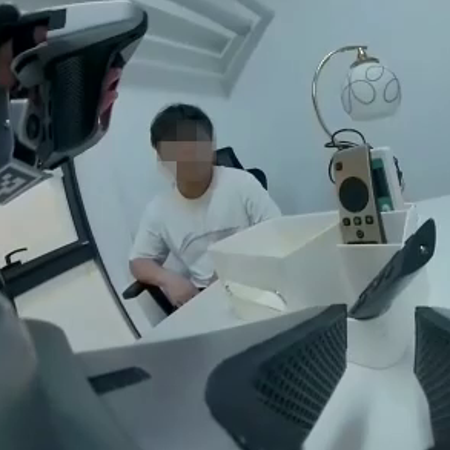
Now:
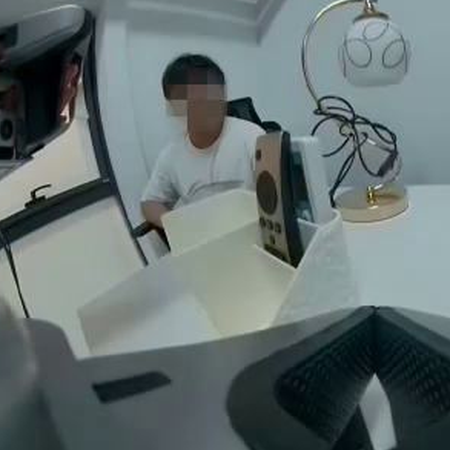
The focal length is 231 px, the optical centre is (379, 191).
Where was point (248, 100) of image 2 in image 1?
[228, 150]
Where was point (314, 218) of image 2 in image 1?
[394, 208]
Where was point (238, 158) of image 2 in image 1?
[231, 207]
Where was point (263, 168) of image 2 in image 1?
[347, 175]
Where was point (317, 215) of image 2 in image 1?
[396, 206]
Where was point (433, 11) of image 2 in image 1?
[393, 52]
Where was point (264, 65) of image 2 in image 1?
[239, 116]
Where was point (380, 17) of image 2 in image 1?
[374, 61]
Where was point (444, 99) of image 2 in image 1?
[413, 128]
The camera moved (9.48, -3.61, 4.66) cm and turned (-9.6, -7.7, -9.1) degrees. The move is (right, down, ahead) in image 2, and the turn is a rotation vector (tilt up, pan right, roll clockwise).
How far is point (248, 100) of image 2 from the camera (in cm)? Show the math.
Match in image 1: (228, 150)
Lens distortion: too large to triangulate
Depth by eye ≈ 100.1 cm
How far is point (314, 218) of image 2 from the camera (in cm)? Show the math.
Match in image 1: (394, 208)
Lens distortion: small
Corrected for the turn = (394, 208) rotated by (9.6, 7.7, 9.1) degrees = (426, 174)
Parallax in x = 426 − 314 = 112 px
Pixels from centre = 426 − 379 = 47 px
Depth = (focal length × move right − pixels from centre × move ahead) ÷ parallax = (231 × 9.48 − 47 × 4.66) ÷ 112 = (2189.88 − 219.02) ÷ 112 = 1970.86 ÷ 112 = 17.6 cm
